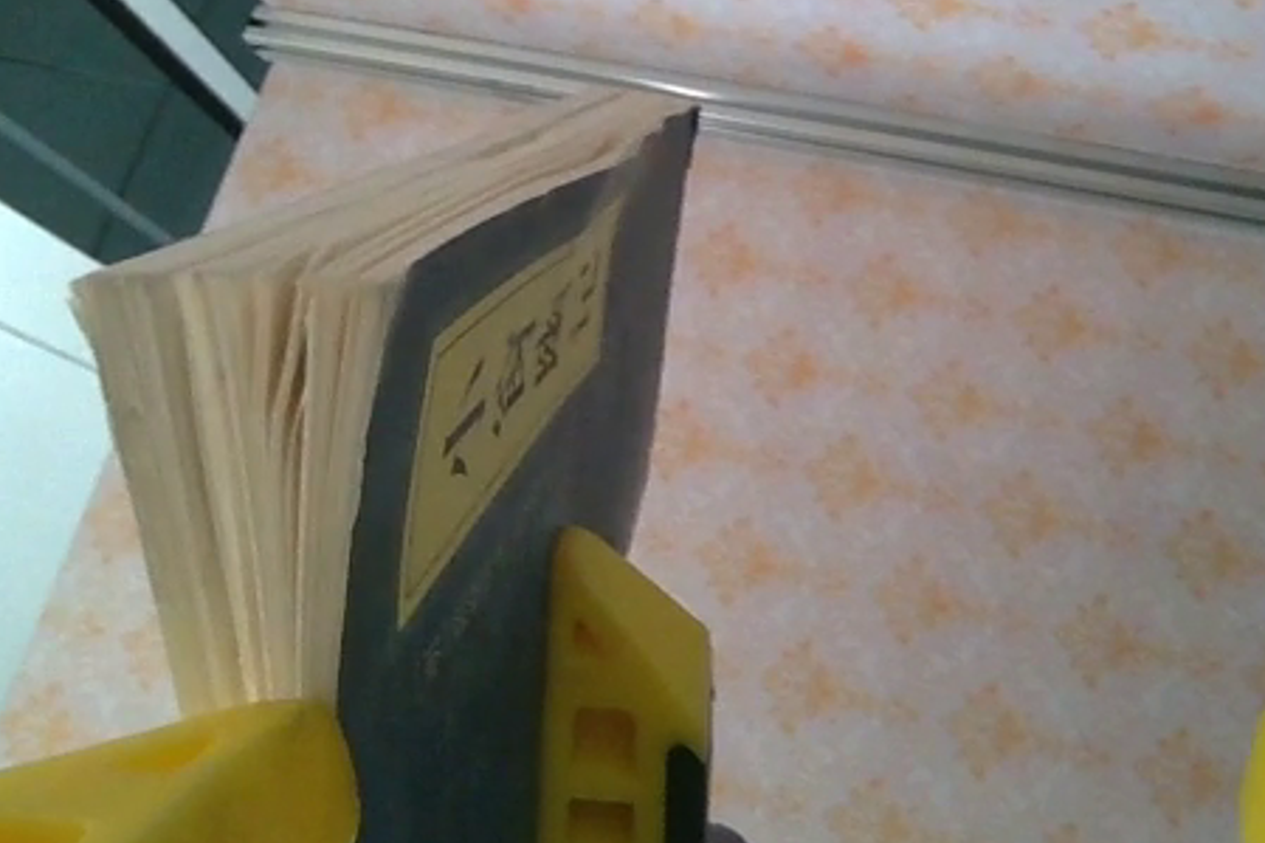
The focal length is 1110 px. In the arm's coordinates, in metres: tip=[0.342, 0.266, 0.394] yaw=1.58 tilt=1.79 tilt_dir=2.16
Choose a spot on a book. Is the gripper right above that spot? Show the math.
Book: pixel (483, 522)
Spot straight below the gripper: (793, 755)
Error right in the image ≈ 0.020 m (measured parallel to the ground, though from here the point appears left of the landing spot)
Error up in the image ≈ 0.024 m
Image right, in the arm's axes = (cos(yaw), sin(yaw)) = (cos(1.58), sin(1.58)) = (-0.009, 1.000)
Image up, in the arm's axes = (-sin(yaw), cos(yaw)) = (-1.000, -0.009)
Move = error right * image right + error up * image up = 0.020 * (-0.009, 1.000) + 0.024 * (-1.000, -0.009) = (-0.024, 0.020) m
New position = tip + move = (0.342, 0.266) + (-0.024, 0.020) = (0.318, 0.286) m
Distance to move = sqrt((-0.024)^2 + 0.020^2) = 0.031 m
Lined up (within 0.02 m)? 0.031 >= 0.02, so no
